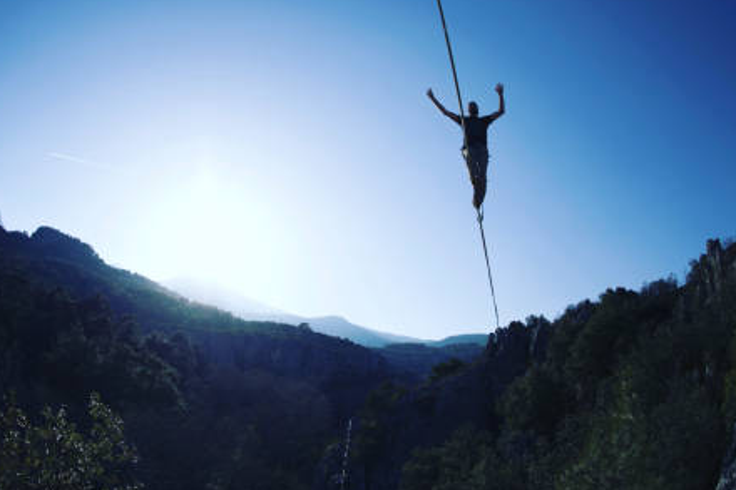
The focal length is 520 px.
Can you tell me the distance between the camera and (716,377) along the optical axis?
25310 mm

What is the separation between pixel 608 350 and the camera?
41286 mm

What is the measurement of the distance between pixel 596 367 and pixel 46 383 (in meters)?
54.6

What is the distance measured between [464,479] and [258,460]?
92.2 ft

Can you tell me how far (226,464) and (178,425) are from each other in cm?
771

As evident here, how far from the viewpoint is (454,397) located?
194 ft

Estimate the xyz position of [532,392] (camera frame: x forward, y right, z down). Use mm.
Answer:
(44694, 13791, 12291)

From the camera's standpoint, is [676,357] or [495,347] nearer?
[676,357]

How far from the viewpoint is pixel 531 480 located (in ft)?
94.0

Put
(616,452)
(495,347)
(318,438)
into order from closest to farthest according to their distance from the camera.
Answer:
(616,452)
(495,347)
(318,438)

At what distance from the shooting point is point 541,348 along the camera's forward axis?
5464 centimetres

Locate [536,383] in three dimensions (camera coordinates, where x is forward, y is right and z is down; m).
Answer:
(44.80, 14.11, 11.62)

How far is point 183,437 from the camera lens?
5514 centimetres

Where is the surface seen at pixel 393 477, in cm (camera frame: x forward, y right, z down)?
(5672, 270, 2469)

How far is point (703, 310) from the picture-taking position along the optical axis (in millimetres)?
32464

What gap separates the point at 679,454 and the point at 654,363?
1042 centimetres

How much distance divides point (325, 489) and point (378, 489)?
228 inches

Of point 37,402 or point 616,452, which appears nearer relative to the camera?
point 616,452

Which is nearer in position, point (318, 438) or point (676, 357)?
point (676, 357)

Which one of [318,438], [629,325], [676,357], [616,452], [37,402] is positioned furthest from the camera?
[318,438]

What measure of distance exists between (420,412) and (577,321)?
21.5 m

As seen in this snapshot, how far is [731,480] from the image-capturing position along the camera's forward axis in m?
17.3

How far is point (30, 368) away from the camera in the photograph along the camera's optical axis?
5632 centimetres
